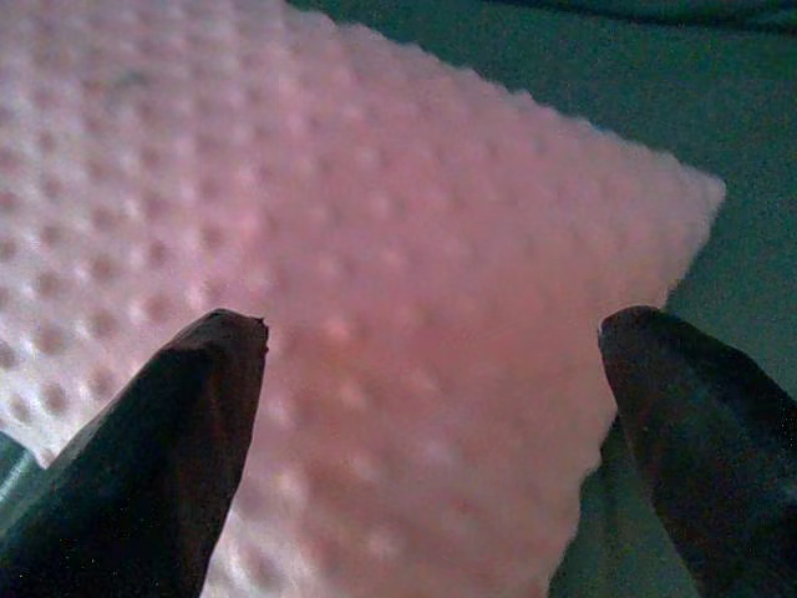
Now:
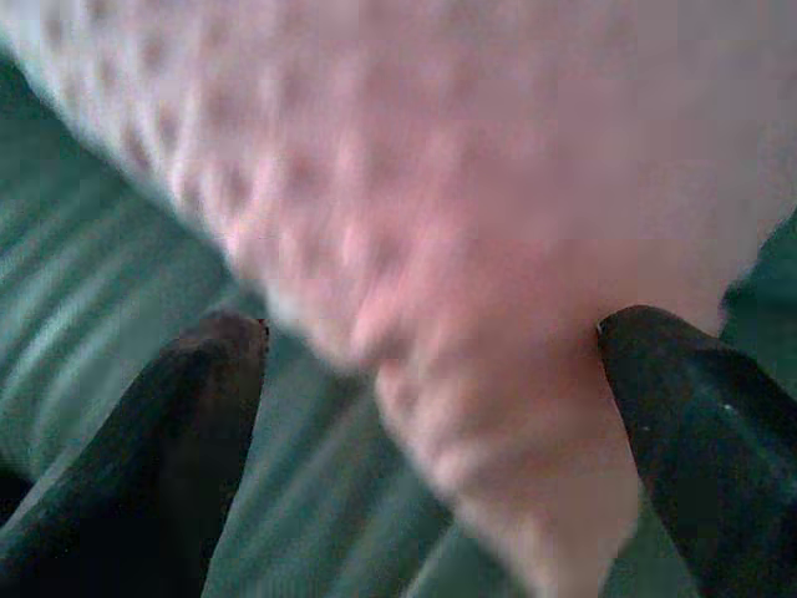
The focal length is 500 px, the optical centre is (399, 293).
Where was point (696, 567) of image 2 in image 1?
on the gripper
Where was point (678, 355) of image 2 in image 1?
on the gripper
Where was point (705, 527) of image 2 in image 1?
on the gripper
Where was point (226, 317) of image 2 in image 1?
on the gripper
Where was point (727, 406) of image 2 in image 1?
on the gripper
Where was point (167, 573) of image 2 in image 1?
on the gripper
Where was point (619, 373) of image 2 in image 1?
on the gripper
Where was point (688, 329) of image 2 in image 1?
on the gripper
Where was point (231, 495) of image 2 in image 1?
on the gripper
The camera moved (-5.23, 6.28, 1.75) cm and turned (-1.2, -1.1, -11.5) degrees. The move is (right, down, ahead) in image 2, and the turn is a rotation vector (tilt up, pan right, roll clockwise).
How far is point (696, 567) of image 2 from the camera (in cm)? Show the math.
In image 1: it moves with the camera, so can't triangulate
Estimated depth ~ 7.0 cm
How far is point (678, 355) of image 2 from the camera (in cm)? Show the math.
In image 1: it moves with the camera, so can't triangulate
Estimated depth ~ 7.5 cm
